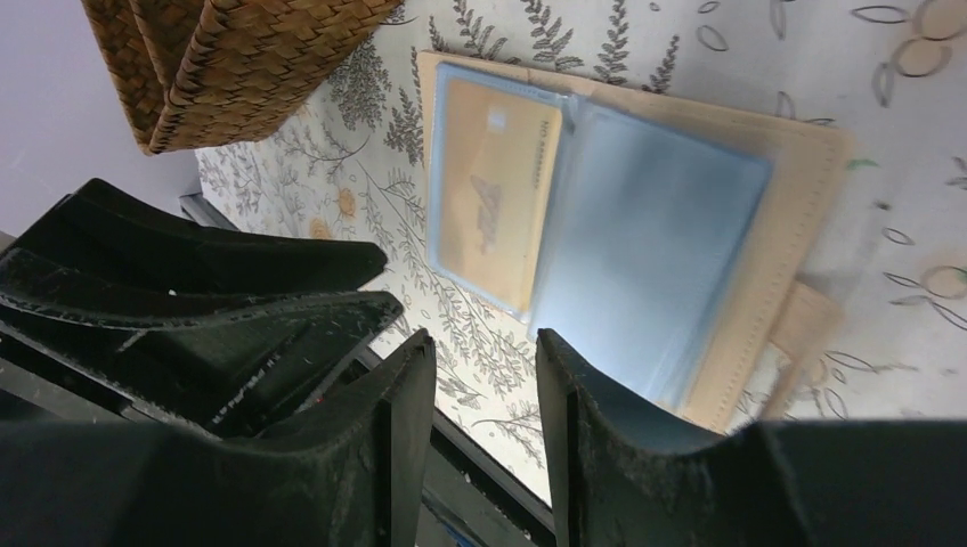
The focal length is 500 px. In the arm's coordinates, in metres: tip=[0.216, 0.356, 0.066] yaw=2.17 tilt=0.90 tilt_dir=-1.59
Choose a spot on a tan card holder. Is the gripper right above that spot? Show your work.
Tan card holder: pixel (807, 148)
Going straight down, the gripper lands at: (591, 287)
Error right in the image ≈ 0.059 m
Error up in the image ≈ 0.056 m
Image right, in the arm's axes = (cos(yaw), sin(yaw)) = (cos(2.17), sin(2.17)) = (-0.564, 0.826)
Image up, in the arm's axes = (-sin(yaw), cos(yaw)) = (-0.826, -0.564)
Move = error right × image right + error up × image up = 0.059 × (-0.564, 0.826) + 0.056 × (-0.826, -0.564) = (-0.080, 0.017) m
Goal = tip + move = (0.216, 0.356) + (-0.080, 0.017) = (0.136, 0.373) m
Distance to move = √((-0.080)² + 0.017²) = 0.082 m
Lined up (within 0.02 m)? 0.082 ≥ 0.02, so no
